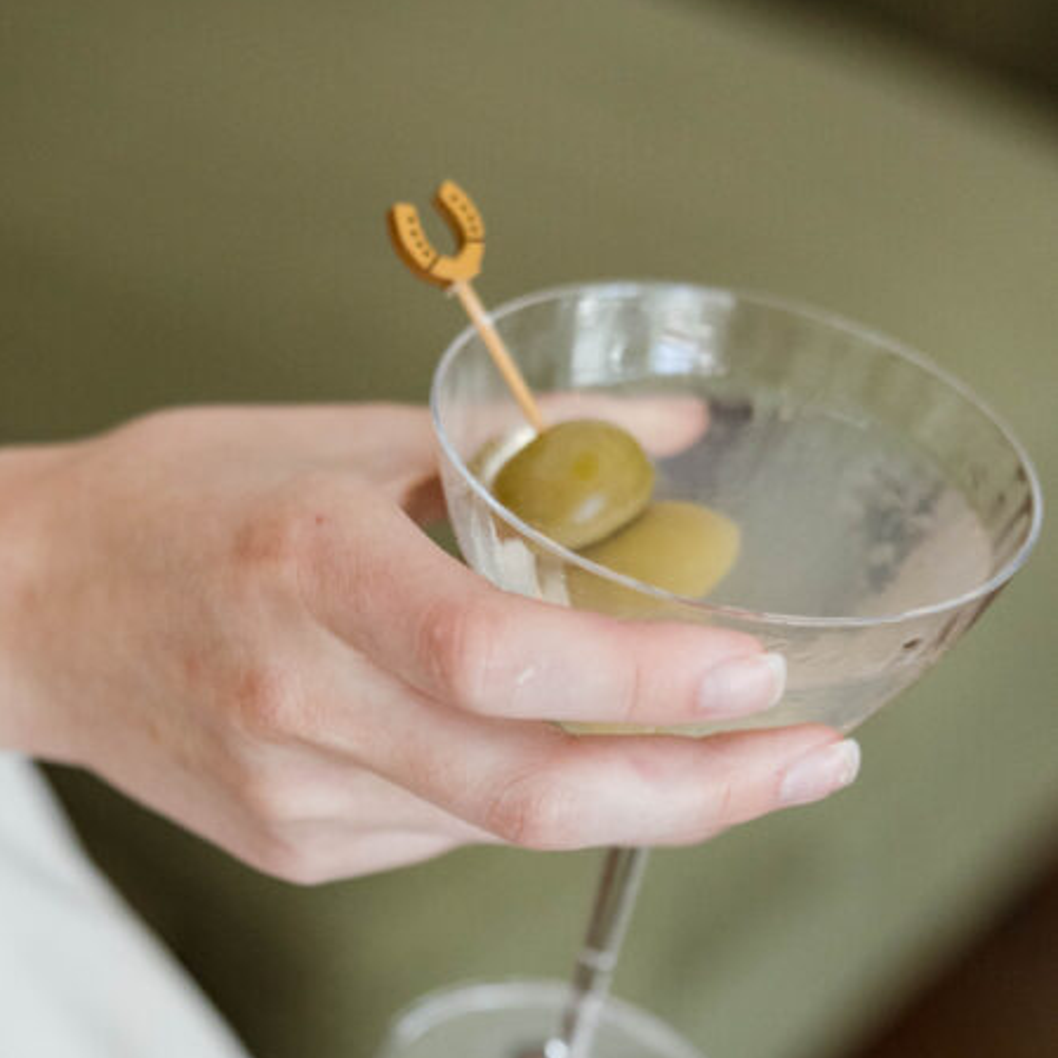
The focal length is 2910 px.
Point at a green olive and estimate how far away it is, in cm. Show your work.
Pixel: (660, 557)
Endpoints: (569, 594), (736, 526)
Size in the image = sqrt((736 - 569)^2 + (594 - 526)^2) = 180 px
Actual size ≈ 2.8 cm
Depth = focal length * actual size / size in the image = 2910 * 2.8 / 180 = 45.3 cm
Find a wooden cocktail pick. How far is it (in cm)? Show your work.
Pixel: (460, 276)
Endpoints: (413, 206), (540, 432)
Size in the image = sqrt((540 - 413)^2 + (432 - 206)^2) = 259 px
Actual size ≈ 3.9 cm
Depth = focal length * actual size / size in the image = 2910 * 3.9 / 259 = 43.8 cm
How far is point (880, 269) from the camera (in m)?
0.735
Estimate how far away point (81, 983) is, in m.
0.520
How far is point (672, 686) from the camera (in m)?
0.381
